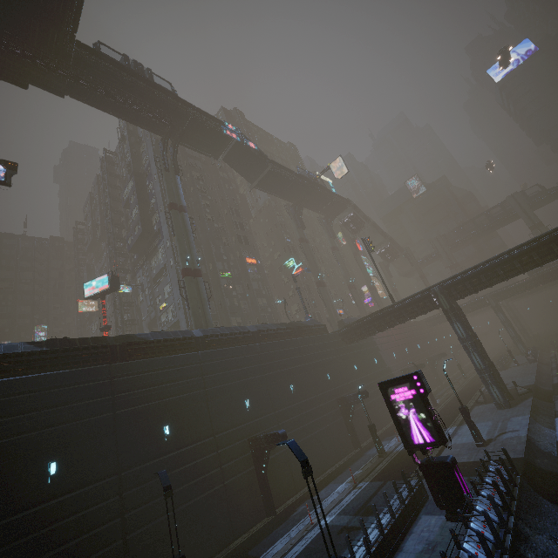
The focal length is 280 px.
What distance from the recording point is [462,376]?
51.0 m

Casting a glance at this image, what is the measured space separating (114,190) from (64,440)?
53.2 meters

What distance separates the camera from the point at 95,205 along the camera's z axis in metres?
59.9

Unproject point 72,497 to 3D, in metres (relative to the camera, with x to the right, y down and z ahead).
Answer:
(-9.94, 10.53, 13.45)

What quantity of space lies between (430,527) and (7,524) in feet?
59.4

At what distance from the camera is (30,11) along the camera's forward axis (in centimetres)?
2308

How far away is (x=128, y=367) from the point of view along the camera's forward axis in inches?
699

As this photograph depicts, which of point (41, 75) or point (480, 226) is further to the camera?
point (480, 226)

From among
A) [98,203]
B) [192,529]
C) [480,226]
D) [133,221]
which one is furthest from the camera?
[480,226]

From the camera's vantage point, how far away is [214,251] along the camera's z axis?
4228 cm

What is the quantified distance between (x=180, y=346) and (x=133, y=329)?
92.6ft

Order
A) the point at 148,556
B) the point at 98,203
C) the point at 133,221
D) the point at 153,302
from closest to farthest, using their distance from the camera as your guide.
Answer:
1. the point at 148,556
2. the point at 153,302
3. the point at 133,221
4. the point at 98,203

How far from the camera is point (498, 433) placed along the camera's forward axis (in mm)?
19750

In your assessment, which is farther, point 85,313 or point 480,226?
point 480,226

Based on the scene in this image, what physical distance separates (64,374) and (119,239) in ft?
124

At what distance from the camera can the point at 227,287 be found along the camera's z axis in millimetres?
40469

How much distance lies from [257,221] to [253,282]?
2283 centimetres

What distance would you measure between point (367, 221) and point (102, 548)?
2487 inches

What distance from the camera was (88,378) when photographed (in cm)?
1609

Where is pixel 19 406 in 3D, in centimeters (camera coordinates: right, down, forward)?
(-1275, 628, 1371)

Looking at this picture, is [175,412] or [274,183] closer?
[175,412]

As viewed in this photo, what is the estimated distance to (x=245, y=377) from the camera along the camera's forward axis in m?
23.3

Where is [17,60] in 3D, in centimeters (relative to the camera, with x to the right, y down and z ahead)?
(-2366, -1979, 2528)
